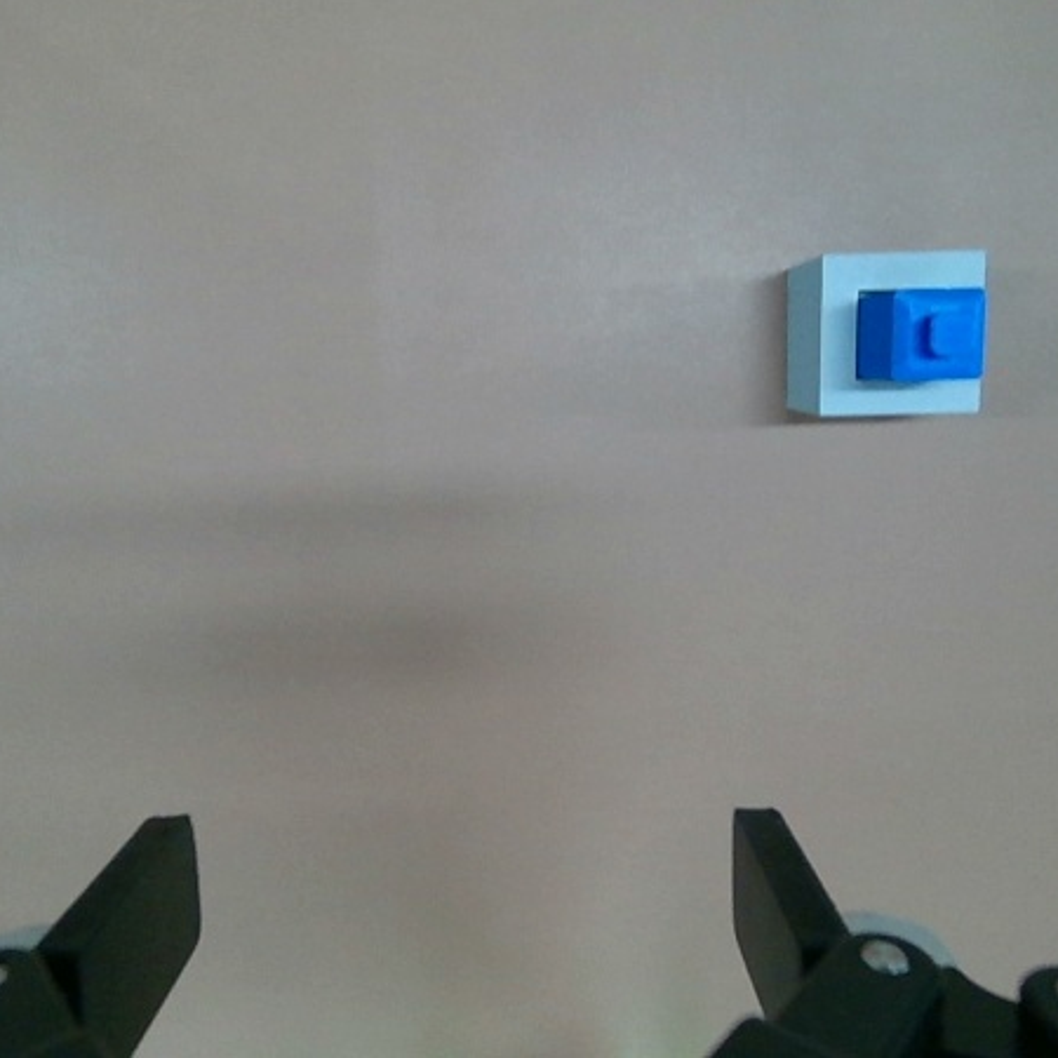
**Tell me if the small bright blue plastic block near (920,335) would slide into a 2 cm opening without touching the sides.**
No.

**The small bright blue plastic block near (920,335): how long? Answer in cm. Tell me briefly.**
6.8 cm, roughly.

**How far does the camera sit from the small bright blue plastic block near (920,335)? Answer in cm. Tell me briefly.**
Maybe 45.3 cm.

